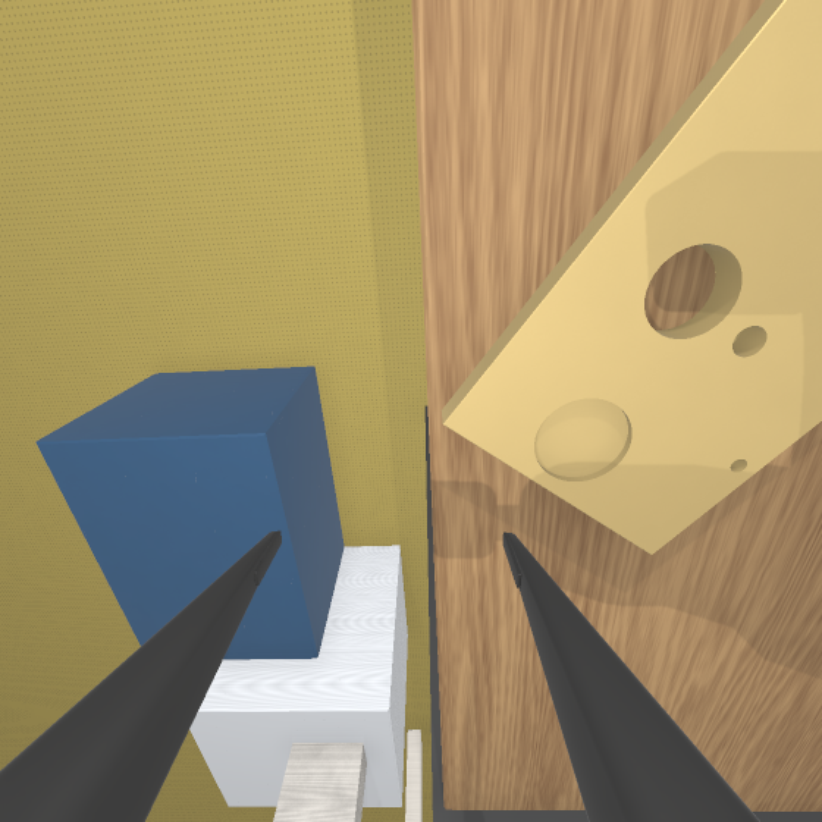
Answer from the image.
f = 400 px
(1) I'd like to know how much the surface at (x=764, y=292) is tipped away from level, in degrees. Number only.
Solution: 0
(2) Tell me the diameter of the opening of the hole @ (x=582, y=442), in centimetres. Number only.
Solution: 4
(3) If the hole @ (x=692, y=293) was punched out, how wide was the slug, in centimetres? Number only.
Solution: 3
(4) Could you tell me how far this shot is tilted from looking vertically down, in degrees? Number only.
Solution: 25
